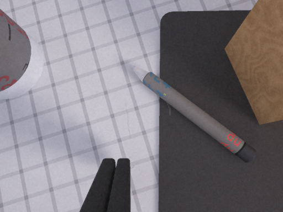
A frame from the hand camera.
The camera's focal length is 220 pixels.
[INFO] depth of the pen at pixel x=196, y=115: 122 mm
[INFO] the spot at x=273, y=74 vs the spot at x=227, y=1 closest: the spot at x=273, y=74
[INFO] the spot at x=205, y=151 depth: 127 mm
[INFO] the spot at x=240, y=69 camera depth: 127 mm
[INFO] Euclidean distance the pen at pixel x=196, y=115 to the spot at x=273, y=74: 41 mm
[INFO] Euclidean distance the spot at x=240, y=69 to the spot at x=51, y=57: 117 mm
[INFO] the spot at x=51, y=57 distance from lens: 145 mm
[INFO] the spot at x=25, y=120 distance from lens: 139 mm
